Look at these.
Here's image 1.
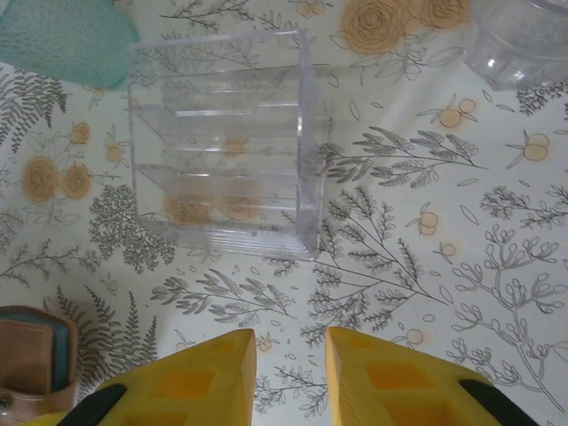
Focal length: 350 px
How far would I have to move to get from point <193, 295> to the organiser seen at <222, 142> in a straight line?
11.1 cm
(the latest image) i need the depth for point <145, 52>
19.6 cm
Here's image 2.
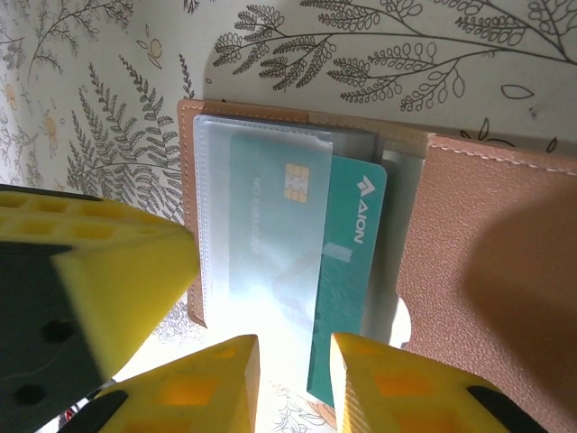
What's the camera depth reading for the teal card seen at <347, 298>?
10.4 cm
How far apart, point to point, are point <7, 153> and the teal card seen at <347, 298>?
31.3 cm
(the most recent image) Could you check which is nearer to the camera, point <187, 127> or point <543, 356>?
point <543, 356>
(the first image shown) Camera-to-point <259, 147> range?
23.4 cm
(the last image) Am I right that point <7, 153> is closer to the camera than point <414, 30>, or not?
no
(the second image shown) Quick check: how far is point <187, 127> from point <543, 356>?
13.2 cm
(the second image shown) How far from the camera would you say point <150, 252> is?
9.2 cm
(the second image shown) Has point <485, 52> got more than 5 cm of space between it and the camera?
yes
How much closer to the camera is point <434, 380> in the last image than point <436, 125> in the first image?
13.7 cm
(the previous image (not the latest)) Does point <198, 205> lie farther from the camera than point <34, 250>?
no
